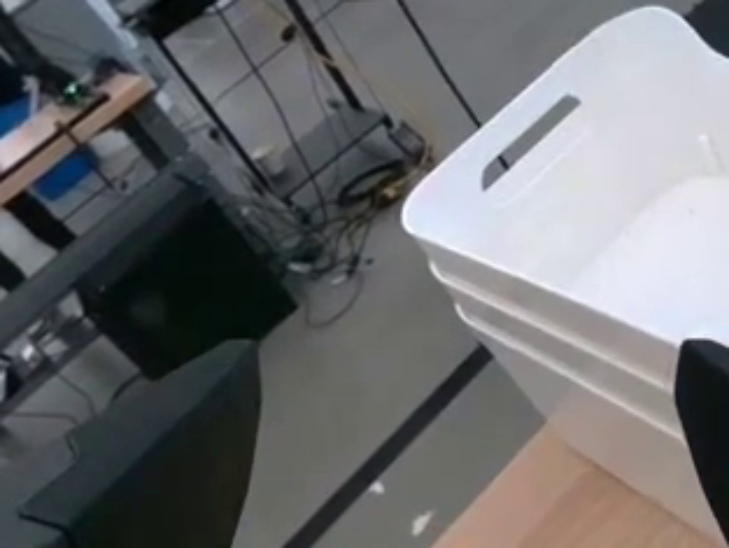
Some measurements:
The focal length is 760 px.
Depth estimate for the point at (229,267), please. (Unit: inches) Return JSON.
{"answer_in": 96.3}
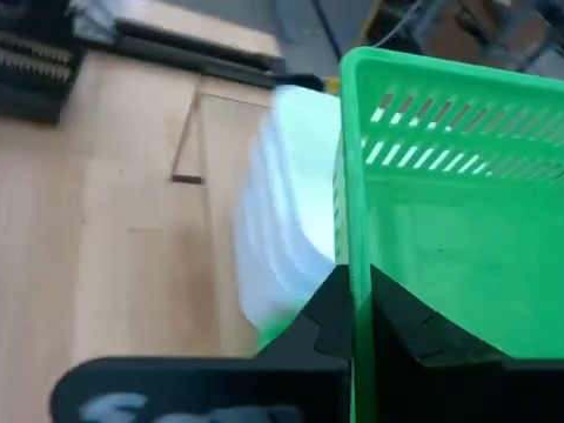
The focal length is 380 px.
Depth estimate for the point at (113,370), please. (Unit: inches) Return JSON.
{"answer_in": 1.4}
